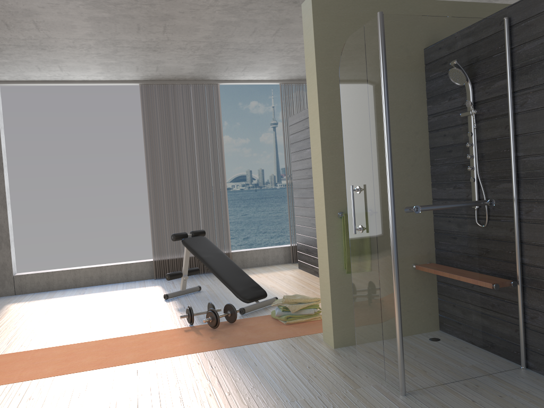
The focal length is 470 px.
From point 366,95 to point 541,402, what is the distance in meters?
1.86

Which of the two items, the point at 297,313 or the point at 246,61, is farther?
the point at 246,61

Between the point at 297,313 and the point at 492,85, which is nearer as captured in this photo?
the point at 492,85

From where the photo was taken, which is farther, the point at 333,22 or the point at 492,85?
the point at 333,22

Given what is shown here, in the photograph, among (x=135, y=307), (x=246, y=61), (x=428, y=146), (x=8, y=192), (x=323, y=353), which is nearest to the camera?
(x=428, y=146)

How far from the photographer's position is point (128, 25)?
4.34m

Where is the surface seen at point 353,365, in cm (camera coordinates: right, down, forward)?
(53, 104, 304)

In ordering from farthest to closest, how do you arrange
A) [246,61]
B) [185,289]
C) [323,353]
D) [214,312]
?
[246,61] → [185,289] → [214,312] → [323,353]

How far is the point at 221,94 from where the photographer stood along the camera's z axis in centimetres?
3736

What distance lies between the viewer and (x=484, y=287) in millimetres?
2712

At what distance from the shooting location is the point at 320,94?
10.9 ft

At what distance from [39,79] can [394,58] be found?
16.9ft

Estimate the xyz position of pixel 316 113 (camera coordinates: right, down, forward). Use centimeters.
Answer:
(32, -64, 336)

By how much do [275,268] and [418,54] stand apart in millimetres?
4691

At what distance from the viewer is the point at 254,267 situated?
707 centimetres

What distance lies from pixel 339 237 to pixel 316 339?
84 centimetres

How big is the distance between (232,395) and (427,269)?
52.3 inches

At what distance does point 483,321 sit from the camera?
8.90 ft

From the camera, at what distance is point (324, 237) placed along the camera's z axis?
134 inches

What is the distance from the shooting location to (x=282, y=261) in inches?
284

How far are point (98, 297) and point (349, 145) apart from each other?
159 inches

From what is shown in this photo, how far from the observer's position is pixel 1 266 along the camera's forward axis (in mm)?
6127

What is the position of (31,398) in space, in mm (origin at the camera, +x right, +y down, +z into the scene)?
(-1471, 1188, 2882)
